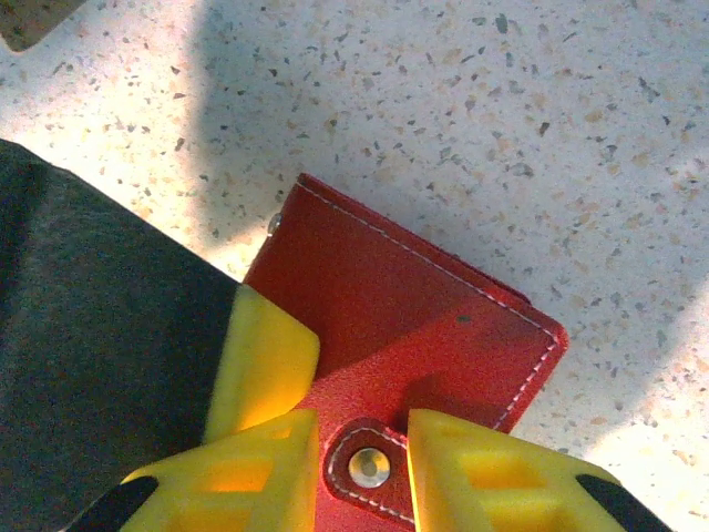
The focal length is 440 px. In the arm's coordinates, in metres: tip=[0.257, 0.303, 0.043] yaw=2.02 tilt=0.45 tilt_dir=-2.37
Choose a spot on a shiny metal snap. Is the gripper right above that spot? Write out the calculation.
Shiny metal snap: at (370, 468)
Going straight down, the gripper lands at: (369, 414)
Error right in the picture ~ 0.001 m
Error up in the picture ~ -0.013 m
Picture right, in the arm's axes = (cos(yaw), sin(yaw)) = (cos(2.02), sin(2.02)) = (-0.434, 0.901)
Picture up, in the arm's axes = (-sin(yaw), cos(yaw)) = (-0.901, -0.434)
Move = error right * picture right + error up * picture up = 0.001 * (-0.434, 0.901) + (-0.013) * (-0.901, -0.434) = (0.011, 0.007) m
Target = tip + move = (0.257, 0.303) + (0.011, 0.007) = (0.268, 0.310) m
Length of the move = sqrt(0.011**2 + 0.007**2) = 0.013 m
Lined up (within 0.02 m)? 0.013 < 0.02, so yes
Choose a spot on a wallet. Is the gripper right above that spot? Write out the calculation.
Wallet: at (419, 331)
Going straight down, the gripper lands at: (369, 414)
Error right in the picture ~ 0.013 m
Error up in the picture ~ 0.019 m
Picture right, in the arm's axes = (cos(yaw), sin(yaw)) = (cos(2.02), sin(2.02)) = (-0.434, 0.901)
Picture up, in the arm's axes = (-sin(yaw), cos(yaw)) = (-0.901, -0.434)
Move = error right * picture right + error up * picture up = 0.013 * (-0.434, 0.901) + 0.019 * (-0.901, -0.434) = (-0.023, 0.003) m
Target = tip + move = (0.257, 0.303) + (-0.023, 0.003) = (0.234, 0.306) m
Length of the move = sqrt((-0.023)**2 + 0.003**2) = 0.023 m
Lined up (within 0.02 m)? 0.023 >= 0.02, so no
